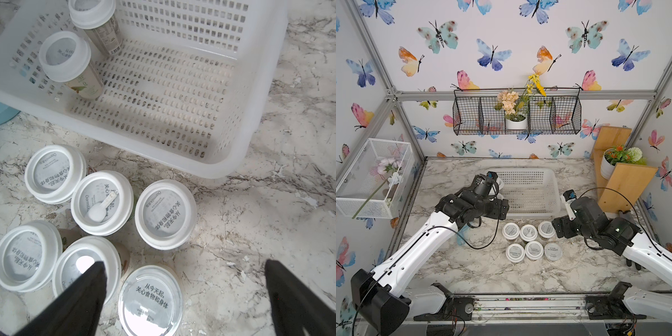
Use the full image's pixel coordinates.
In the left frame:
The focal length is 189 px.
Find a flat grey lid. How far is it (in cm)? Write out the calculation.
Location: (149, 300)
Edge pixels: (118, 300), (182, 300)
Size in pixels = 182 - 118 = 64 px
Real size ≈ 6.8 cm
Depth = focal length × real size / size in pixels = 189 × 6.8 / 64 = 20.1 cm
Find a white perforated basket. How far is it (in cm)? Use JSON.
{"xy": [219, 166], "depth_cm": 18.6}
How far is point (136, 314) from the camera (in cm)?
19.6
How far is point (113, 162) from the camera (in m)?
0.31
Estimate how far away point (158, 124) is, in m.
0.31
